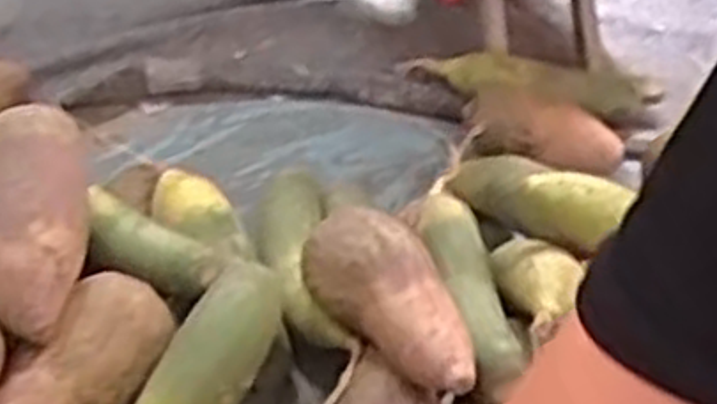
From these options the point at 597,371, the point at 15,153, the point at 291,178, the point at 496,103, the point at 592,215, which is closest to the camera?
the point at 597,371

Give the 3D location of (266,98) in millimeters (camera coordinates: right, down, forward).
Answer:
(-92, -104, 1194)

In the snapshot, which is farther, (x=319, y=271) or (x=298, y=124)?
(x=298, y=124)

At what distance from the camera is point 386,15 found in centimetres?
136.5

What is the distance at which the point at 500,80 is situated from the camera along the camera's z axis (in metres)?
1.217

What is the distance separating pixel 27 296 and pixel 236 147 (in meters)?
0.402

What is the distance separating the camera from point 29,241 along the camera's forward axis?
0.772 metres

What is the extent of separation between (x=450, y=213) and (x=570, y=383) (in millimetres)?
477

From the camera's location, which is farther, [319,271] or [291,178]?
[291,178]

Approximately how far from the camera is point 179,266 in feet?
2.743

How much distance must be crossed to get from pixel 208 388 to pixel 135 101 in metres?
0.446

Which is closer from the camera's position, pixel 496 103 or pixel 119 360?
pixel 119 360

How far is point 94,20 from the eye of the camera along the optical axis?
3.983 feet

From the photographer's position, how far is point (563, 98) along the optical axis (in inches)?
46.71

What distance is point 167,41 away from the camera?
1219 mm

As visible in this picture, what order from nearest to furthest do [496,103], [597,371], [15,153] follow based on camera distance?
[597,371] < [15,153] < [496,103]

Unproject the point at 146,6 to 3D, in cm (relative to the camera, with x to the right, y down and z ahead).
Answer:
(-22.8, -21.0, 126.6)

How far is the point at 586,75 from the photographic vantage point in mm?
1261

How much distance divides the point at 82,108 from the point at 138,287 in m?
0.333

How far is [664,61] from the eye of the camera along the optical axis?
1.362 meters

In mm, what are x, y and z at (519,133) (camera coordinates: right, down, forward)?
(145, -63, 1117)

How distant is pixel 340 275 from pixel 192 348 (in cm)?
12.0

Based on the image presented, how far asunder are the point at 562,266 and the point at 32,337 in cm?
35.6
